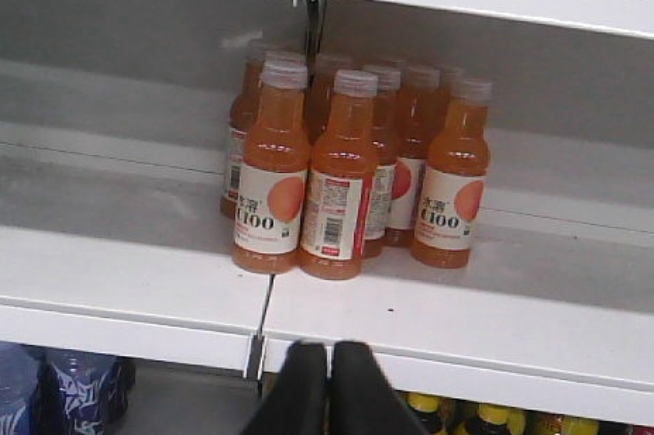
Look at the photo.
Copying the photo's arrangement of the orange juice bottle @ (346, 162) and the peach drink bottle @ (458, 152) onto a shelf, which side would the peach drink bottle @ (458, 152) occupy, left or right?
right

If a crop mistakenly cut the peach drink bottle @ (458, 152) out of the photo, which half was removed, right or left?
right

